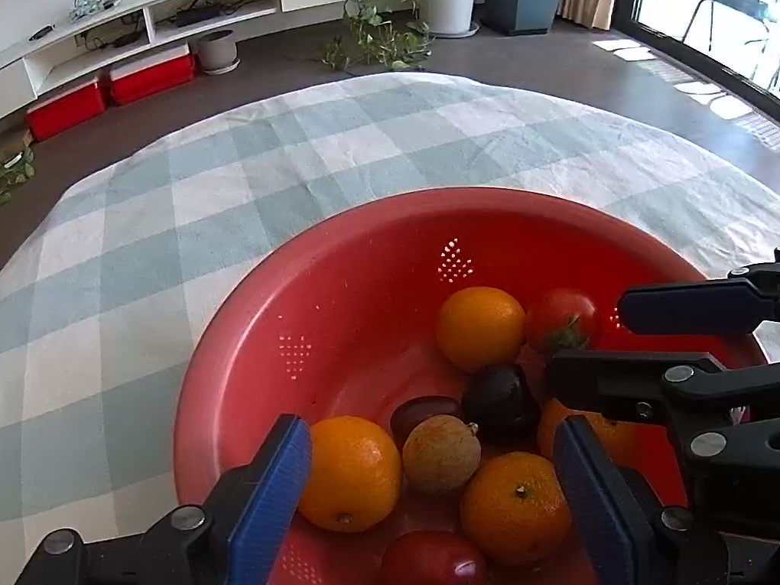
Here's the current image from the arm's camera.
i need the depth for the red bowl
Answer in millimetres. ~183 millimeters
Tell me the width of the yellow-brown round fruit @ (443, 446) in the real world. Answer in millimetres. ~25 millimeters
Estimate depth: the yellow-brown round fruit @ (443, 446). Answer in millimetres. ~147 millimeters
